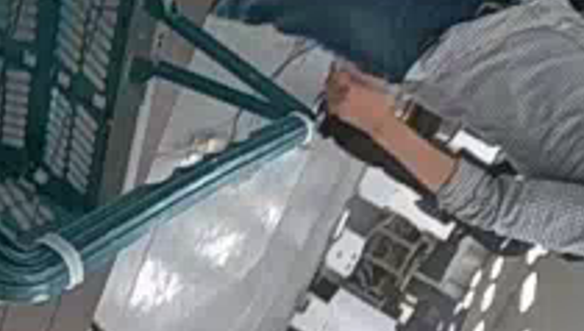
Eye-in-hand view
Estimate, in the real 3D scene, the distance from the surface at 98,196 to the surface at 476,4.
Answer: 95.3 cm
Distance of the surface at 476,4 from the lens?
Answer: 116.9 cm
Would you say the surface at 98,196 or the surface at 337,254 is farther from the camera?
Answer: the surface at 337,254
Is the surface at 526,196 more in the foreground than the surface at 65,76?
Answer: nope
